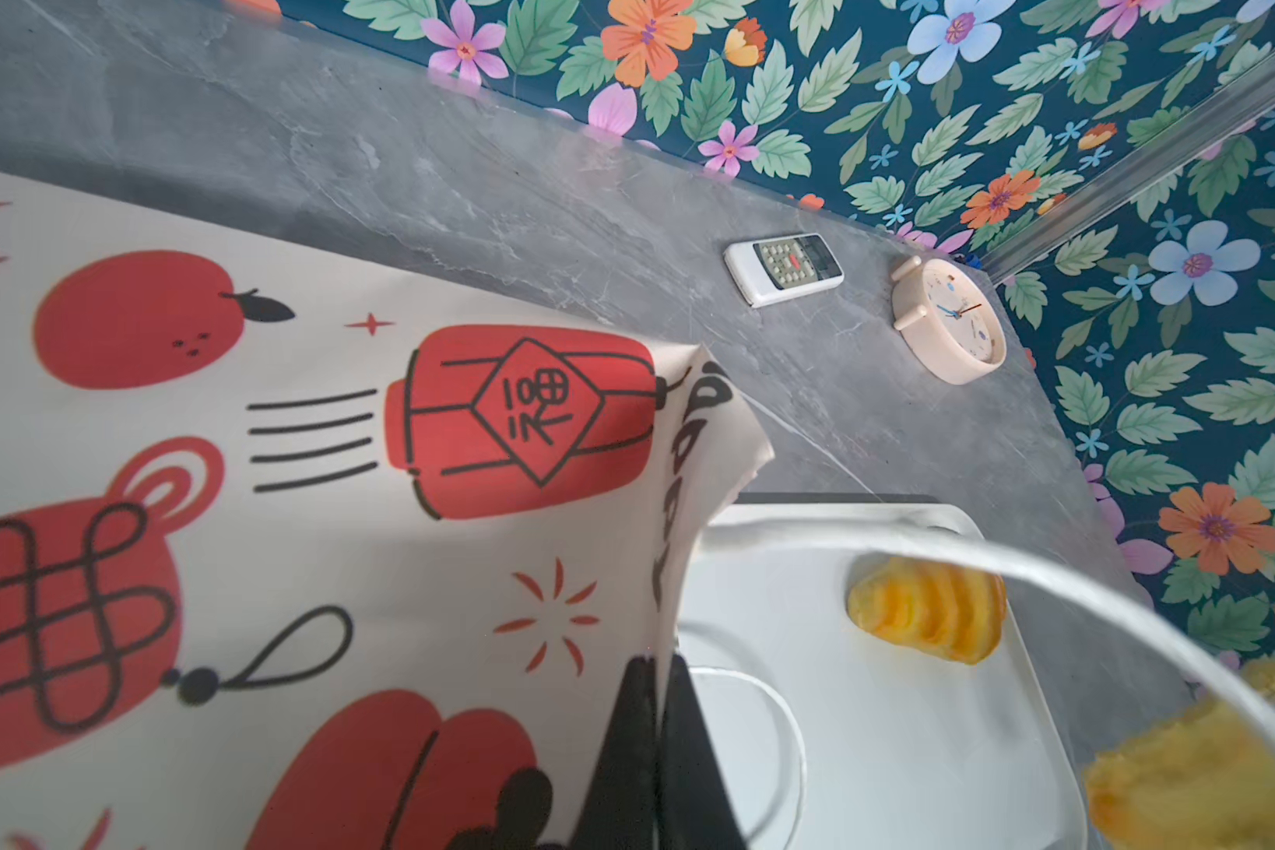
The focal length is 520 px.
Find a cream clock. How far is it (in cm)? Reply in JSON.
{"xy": [947, 322], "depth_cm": 52.6}
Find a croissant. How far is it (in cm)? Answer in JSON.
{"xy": [926, 605], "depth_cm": 32.8}
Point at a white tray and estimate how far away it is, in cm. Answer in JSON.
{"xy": [932, 738], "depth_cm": 33.3}
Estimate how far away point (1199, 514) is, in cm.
56.2
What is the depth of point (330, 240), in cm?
28.1
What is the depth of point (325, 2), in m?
0.348
